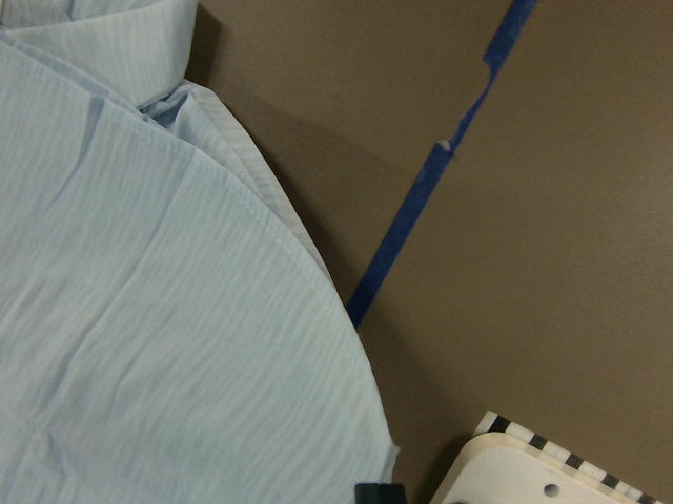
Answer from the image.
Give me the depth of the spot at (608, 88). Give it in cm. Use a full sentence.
From the viewpoint of this photo, the spot at (608, 88) is 21.5 cm away.

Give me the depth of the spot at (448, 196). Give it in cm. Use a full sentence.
Relative to the camera, the spot at (448, 196) sits at a depth of 22.8 cm.

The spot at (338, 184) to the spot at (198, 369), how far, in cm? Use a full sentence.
The spot at (338, 184) and the spot at (198, 369) sit about 11.2 cm from each other.

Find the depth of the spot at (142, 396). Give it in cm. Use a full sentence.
The distance between the lens and the spot at (142, 396) is 24.1 cm.

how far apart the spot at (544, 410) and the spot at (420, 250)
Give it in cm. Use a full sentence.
Measured point to point, the spot at (544, 410) and the spot at (420, 250) are 9.6 cm apart.

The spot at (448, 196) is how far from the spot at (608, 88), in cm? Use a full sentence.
The distance separating the spot at (608, 88) and the spot at (448, 196) is roughly 8.4 cm.

